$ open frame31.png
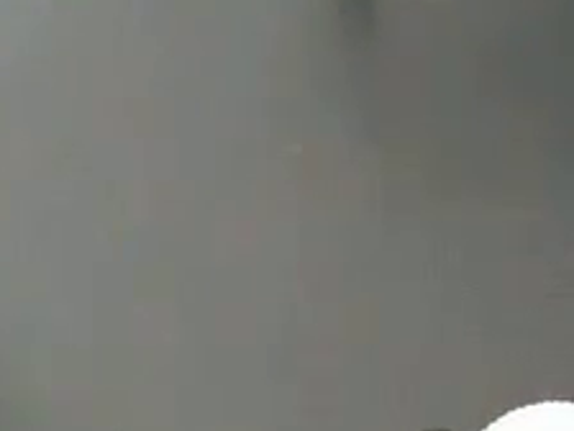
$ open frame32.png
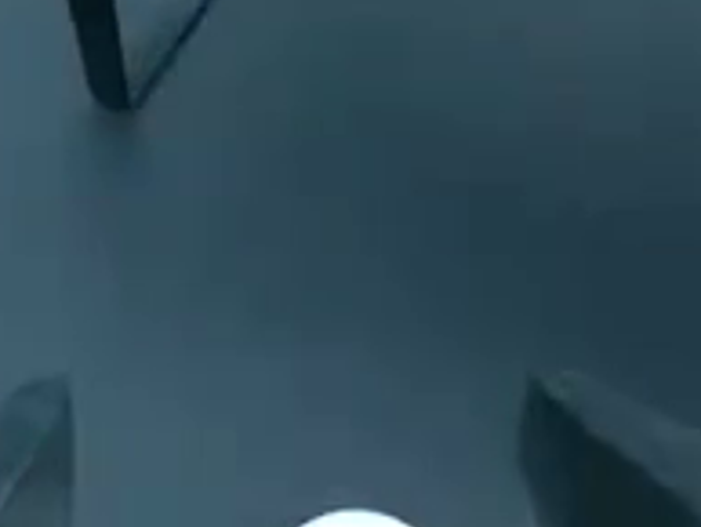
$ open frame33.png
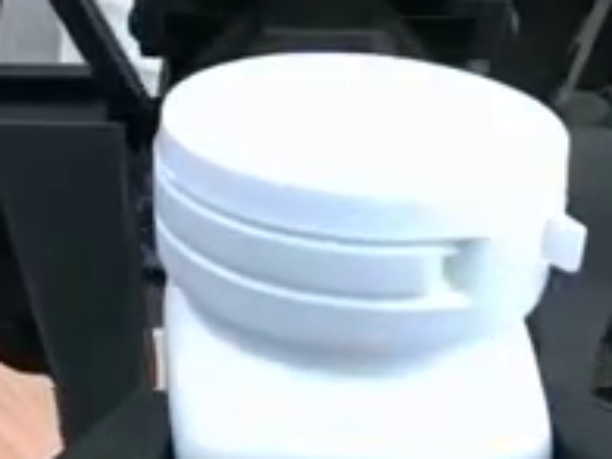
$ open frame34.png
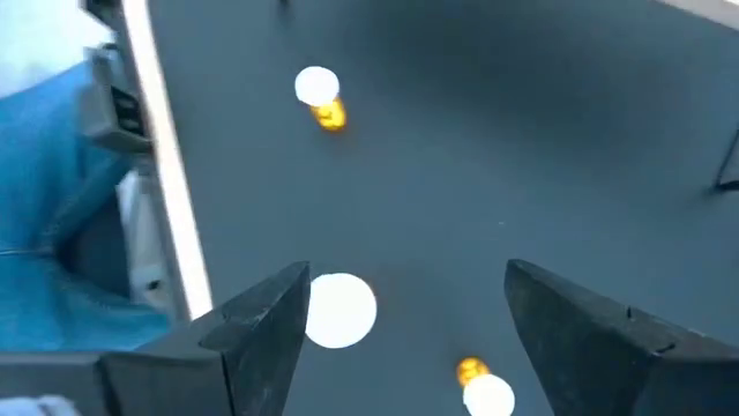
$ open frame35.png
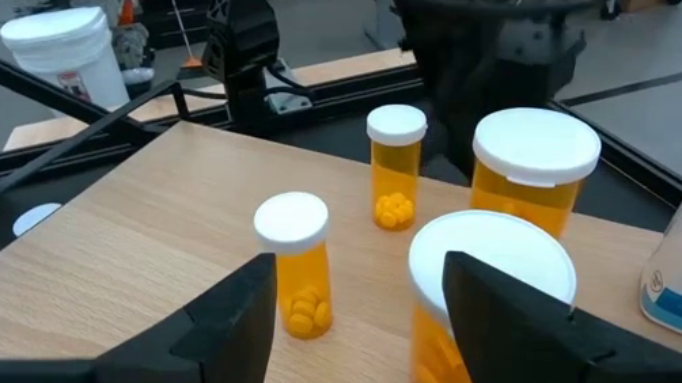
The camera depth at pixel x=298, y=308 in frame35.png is 175mm.
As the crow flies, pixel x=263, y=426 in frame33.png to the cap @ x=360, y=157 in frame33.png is 24mm.
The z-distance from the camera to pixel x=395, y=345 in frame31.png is 158mm.
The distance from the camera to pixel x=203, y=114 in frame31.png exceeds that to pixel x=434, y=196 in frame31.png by 26mm.
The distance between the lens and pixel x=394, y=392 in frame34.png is 288mm.
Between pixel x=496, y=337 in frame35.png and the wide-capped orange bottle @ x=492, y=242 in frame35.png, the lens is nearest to pixel x=496, y=337 in frame35.png.
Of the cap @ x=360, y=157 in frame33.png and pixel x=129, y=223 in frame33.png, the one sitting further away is pixel x=129, y=223 in frame33.png.
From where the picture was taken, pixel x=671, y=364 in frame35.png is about 57mm away.
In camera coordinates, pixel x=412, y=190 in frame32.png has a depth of 264mm.
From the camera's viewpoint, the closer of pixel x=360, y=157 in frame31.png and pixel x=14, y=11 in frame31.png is pixel x=360, y=157 in frame31.png.
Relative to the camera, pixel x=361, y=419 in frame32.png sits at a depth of 242mm.
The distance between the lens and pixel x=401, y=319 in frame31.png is 159mm.
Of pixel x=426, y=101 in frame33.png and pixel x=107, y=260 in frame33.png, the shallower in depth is pixel x=426, y=101 in frame33.png.
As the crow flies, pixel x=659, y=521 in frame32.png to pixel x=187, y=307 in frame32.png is 173mm.
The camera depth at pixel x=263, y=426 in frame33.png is 86mm.
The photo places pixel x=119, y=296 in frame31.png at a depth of 184mm.
